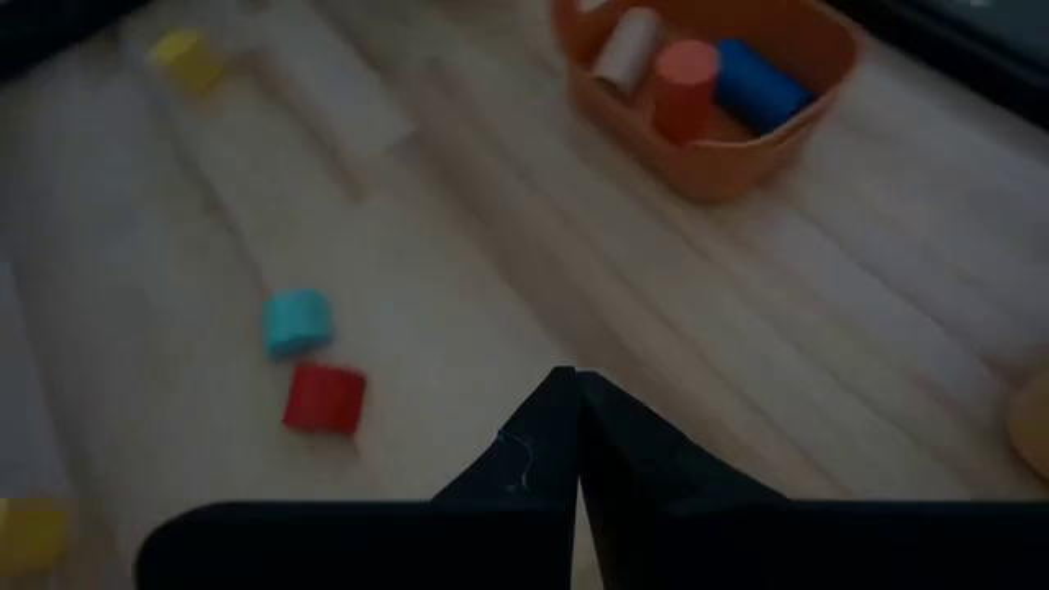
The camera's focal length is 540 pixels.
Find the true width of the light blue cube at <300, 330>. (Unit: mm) 35
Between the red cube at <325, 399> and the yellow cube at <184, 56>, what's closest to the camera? red cube
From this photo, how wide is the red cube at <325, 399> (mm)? 35
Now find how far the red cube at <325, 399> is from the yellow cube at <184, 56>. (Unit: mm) 298
